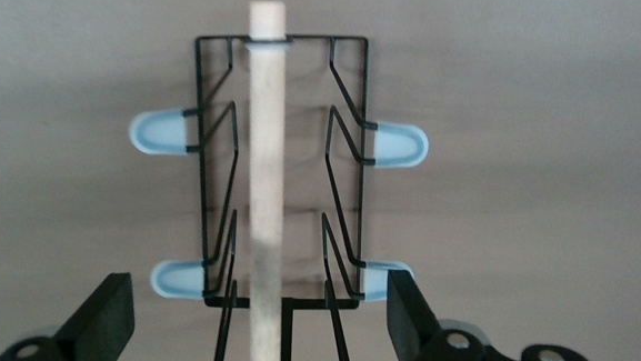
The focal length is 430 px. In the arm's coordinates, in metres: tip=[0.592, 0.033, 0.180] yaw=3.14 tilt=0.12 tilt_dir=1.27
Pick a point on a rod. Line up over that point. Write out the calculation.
Rod: pixel (266, 179)
Going straight down, the gripper lands at: (265, 260)
Error right in the image ~ 0.001 m
Error up in the image ~ 0.035 m
Image right, in the arm's axes = (cos(yaw), sin(yaw)) = (cos(3.14), sin(3.14)) = (-1.000, 0.002)
Image up, in the arm's axes = (-sin(yaw), cos(yaw)) = (-0.002, -1.000)
Move = error right * image right + error up * image up = 0.001 * (-1.000, 0.002) + 0.035 * (-0.002, -1.000) = (-0.001, -0.035) m
Goal = tip + move = (0.592, 0.033) + (-0.001, -0.035) = (0.591, -0.002) m
Distance to move = sqrt((-0.001)**2 + (-0.035)**2) = 0.035 m
Lined up already (within 0.02 m)? 0.035 >= 0.02, so no
